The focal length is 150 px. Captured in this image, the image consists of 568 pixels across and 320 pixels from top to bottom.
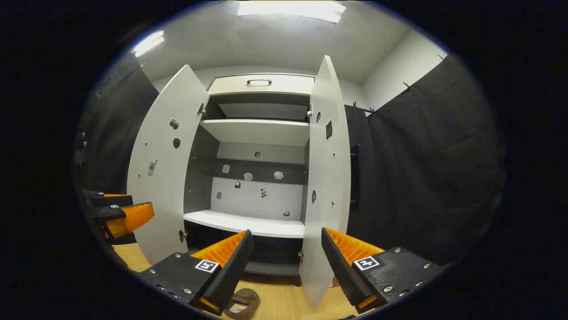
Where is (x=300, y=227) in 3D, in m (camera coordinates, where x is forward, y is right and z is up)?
(0.527, 0.066, -0.300)

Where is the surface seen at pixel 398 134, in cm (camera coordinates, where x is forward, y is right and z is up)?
(70.4, 76.9, 22.1)

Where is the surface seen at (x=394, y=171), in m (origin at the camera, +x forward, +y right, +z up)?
(0.715, 0.716, -0.059)

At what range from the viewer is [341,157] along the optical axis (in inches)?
8.82

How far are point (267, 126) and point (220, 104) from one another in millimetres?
324

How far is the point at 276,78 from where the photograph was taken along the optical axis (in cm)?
56.0

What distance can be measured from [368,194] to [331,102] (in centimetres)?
82.7

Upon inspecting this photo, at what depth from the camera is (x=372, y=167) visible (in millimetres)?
882

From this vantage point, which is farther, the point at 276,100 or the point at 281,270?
the point at 276,100

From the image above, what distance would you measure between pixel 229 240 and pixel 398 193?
3.067 feet

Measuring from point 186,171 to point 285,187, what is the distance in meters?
0.503

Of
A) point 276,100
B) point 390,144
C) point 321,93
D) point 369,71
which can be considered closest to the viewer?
point 321,93

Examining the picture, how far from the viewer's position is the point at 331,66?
0.932 ft

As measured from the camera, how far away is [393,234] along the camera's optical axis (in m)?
0.568

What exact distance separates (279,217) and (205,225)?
400mm

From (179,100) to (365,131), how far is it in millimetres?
1194

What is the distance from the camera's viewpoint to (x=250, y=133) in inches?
25.18

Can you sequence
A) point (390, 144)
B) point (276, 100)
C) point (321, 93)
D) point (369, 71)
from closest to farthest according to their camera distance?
point (321, 93)
point (276, 100)
point (390, 144)
point (369, 71)

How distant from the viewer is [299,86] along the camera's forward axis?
546 mm

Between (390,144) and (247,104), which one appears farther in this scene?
(390,144)

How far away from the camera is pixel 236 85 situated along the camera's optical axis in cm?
54.1

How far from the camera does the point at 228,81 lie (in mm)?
547

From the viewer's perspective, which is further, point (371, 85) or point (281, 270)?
point (371, 85)
